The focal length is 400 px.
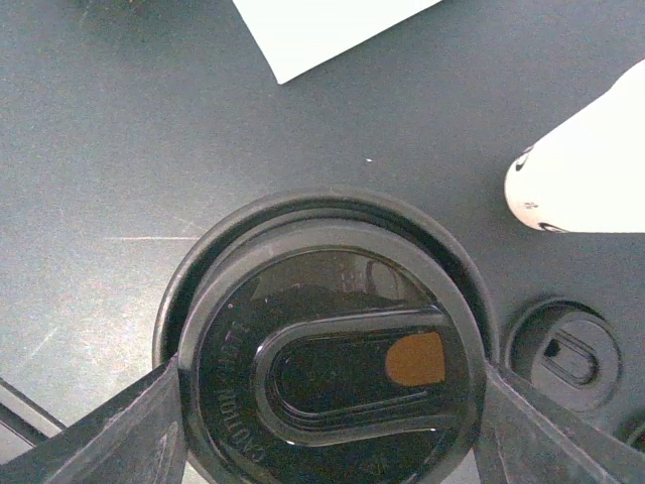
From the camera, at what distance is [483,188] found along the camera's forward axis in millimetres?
287

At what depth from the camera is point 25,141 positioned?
0.873ft

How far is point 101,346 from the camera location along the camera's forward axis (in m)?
0.260

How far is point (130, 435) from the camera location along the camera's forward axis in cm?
7.3

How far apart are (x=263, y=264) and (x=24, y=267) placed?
25.1 cm

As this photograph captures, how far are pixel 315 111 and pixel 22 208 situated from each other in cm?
21.1

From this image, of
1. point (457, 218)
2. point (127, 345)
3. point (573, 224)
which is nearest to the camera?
point (573, 224)

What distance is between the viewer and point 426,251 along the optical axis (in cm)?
10.2

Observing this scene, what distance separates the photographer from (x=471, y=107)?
291 mm

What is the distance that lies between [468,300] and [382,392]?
3.2 cm

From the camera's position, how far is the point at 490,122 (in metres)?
0.291

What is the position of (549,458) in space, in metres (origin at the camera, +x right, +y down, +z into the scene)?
(0.040, 0.037, 0.067)

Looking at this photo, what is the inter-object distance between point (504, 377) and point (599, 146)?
0.155 meters

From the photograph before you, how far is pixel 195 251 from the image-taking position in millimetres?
100

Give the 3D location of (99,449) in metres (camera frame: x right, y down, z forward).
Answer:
(-0.036, 0.034, 0.064)

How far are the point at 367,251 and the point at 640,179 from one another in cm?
16.2

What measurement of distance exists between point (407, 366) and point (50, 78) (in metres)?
0.307

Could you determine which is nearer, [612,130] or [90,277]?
[612,130]

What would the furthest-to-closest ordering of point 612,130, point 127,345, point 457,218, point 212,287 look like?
point 457,218, point 127,345, point 612,130, point 212,287

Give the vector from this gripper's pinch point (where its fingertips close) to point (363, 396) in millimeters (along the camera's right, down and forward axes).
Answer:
(8, 4, 1)

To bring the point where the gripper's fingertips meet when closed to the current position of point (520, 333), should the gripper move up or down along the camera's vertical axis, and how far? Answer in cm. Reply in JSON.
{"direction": "down", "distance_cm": 2.9}

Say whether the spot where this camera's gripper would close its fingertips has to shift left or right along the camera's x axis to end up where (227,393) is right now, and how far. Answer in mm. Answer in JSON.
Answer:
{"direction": "left", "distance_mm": 24}

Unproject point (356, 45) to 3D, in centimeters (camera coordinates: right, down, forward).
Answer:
(2.8, -14.5, 28.8)

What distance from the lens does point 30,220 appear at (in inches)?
10.35

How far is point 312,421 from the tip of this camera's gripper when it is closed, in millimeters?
10

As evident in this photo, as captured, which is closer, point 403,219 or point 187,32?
point 403,219

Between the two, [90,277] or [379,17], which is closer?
[90,277]
